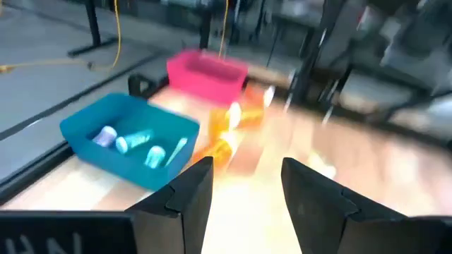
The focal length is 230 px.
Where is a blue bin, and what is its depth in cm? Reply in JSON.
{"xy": [120, 111], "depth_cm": 44.1}
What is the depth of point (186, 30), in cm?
371.5
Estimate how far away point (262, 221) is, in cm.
34.3
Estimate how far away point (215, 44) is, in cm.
307.0
